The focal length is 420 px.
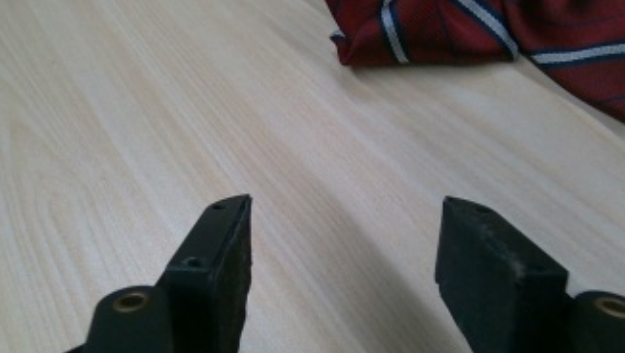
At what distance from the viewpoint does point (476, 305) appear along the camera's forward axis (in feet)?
0.27

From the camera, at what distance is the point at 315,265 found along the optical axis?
0.15 m

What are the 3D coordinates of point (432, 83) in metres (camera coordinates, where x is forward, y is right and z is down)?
(0.168, 0.048, -0.037)

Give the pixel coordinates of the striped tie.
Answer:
(512, 14)

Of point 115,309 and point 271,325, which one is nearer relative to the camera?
point 115,309

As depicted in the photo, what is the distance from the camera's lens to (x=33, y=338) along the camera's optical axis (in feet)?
0.51

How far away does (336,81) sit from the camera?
0.18 m

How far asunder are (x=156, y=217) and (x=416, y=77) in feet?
0.39

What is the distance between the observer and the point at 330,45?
0.608ft

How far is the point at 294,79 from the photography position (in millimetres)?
182

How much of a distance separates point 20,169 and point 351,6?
0.545 feet

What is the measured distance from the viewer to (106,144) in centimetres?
18.7

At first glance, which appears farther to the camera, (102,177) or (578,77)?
(102,177)

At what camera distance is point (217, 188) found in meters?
0.17

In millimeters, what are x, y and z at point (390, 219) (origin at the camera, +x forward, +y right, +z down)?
(150, 28, 16)

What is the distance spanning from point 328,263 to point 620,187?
101mm

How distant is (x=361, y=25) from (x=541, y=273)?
0.393 feet

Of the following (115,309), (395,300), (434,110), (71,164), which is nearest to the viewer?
(115,309)
